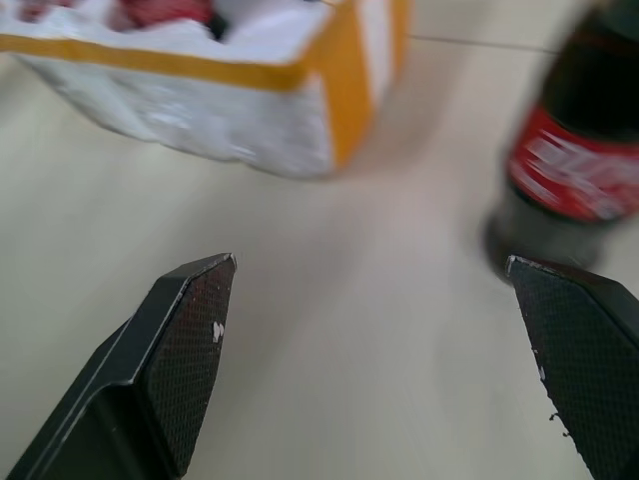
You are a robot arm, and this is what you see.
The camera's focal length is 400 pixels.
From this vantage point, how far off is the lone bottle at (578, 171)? About 124 mm.
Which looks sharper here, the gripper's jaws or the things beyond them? The gripper's jaws
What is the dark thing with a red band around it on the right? It is a bottle with a red label, apparently a cola drink.
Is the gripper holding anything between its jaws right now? No, the space between the jaws is empty.
